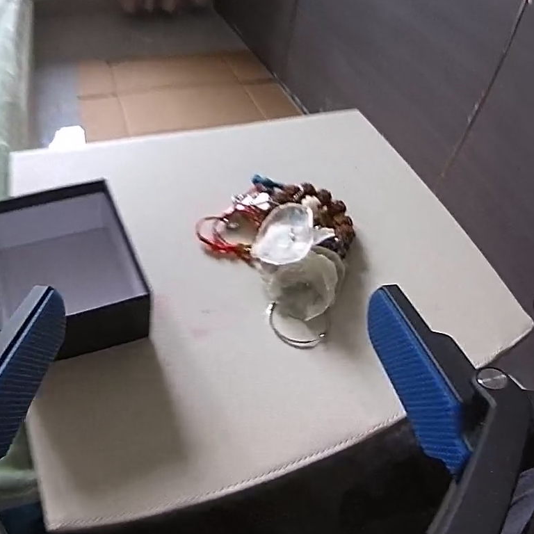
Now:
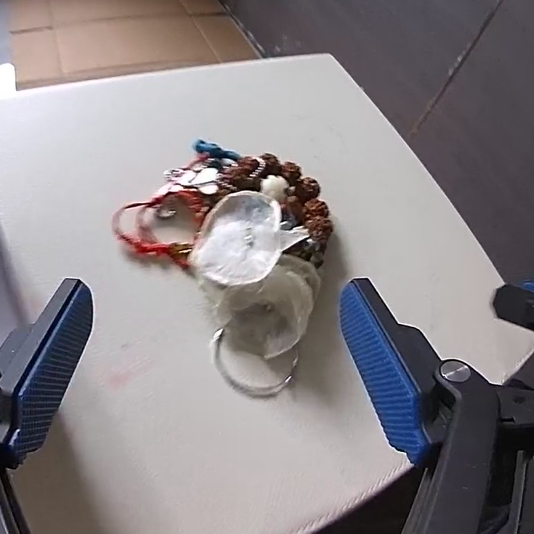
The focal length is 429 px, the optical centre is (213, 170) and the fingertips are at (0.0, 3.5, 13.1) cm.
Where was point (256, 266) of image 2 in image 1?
[297, 252]
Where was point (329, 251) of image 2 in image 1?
[351, 249]
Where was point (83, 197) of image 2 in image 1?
[170, 213]
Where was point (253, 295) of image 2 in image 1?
[296, 274]
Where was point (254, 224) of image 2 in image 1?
[295, 226]
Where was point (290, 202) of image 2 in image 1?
[322, 213]
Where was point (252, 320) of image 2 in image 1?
[296, 295]
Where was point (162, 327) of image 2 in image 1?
[231, 299]
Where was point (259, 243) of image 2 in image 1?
[299, 238]
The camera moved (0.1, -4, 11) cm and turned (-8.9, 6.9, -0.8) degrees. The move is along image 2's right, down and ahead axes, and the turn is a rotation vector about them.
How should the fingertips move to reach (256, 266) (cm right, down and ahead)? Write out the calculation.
In image 1: (297, 252)
Lens distortion: small
Corrected for the turn = (297, 252) rotated by (8.9, -6.9, 0.8) degrees = (243, 184)
Shift in y = 184 − 266 = -82 px
Pixels from centre = 184 − 170 = 14 px
Depth = (focal length × move down − pixels from centre × move ahead) ÷ shift = (429 × (-4) − 14 × 11) ÷ (-82) = (-1716 − 154) ÷ (-82) = -1870 ÷ (-82) = 22.8 cm
Right of the camera ≈ 2.4 cm
Down from the camera ≈ 5.2 cm
Offset = (right, down, depth) − fingertips = (2.4, 5.2, 22.8) − (0.0, 3.5, 13.1) = (2.4, 1.7, 9.7) cm
Between the fingers? no
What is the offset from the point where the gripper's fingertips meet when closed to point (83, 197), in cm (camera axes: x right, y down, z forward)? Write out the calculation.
In image 1: (170, 213)
Lens distortion: small
Corrected for the turn = (170, 213) rotated by (8.9, -6.9, 0.8) degrees = (117, 145)
Shift in y = 145 − 197 = -52 px
Pixels from centre = 145 − 170 = -25 px
Depth = (focal length × move down − pixels from centre × move ahead) ÷ shift = (429 × (-4) − (-25) × 11) ÷ (-52) = (-1716 − (-275)) ÷ (-52) = -1441 ÷ (-52) = 27.7 cm
Right of the camera ≈ -8.6 cm
Down from the camera ≈ 1.8 cm
Offset = (right, down, depth) − fingertips = (-8.6, 1.8, 27.7) − (0.0, 3.5, 13.1) = (-8.6, -1.7, 14.6) cm
Between the fingers? no
